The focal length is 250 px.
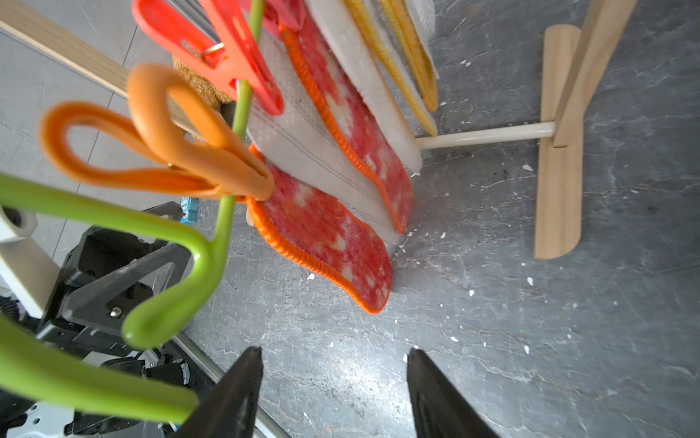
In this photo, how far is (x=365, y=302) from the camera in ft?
0.718

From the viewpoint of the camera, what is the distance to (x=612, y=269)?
0.674 ft

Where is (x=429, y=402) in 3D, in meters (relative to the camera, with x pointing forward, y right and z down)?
(0.074, 0.028, 0.052)

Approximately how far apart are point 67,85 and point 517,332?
855mm

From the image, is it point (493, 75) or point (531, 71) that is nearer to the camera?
point (531, 71)

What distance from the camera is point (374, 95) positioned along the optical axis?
0.597 ft

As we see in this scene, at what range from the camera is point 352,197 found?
0.190m

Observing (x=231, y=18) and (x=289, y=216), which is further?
(x=289, y=216)

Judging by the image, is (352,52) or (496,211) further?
(496,211)

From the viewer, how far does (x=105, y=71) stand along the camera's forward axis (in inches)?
10.85

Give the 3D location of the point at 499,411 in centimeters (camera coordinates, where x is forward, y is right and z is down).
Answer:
(22.2, 14.8, 16.3)

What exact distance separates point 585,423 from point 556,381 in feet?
0.094

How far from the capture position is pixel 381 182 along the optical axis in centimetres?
22.5

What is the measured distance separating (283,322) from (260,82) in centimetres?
34.1

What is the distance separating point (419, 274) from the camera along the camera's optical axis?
0.284m

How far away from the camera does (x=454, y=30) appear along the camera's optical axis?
13.01 inches

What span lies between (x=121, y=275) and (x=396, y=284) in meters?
0.262

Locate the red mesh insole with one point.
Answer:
(333, 242)
